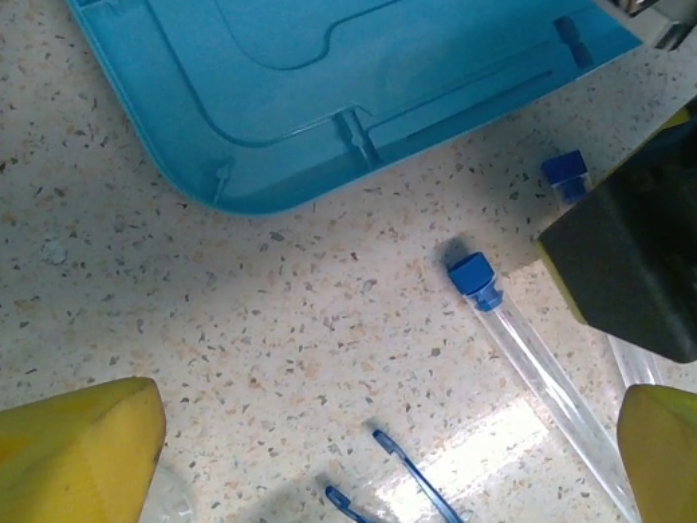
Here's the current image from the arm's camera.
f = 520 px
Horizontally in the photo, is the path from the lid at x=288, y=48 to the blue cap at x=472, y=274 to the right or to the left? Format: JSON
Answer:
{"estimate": "right"}
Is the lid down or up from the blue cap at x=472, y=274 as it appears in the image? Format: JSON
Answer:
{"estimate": "up"}
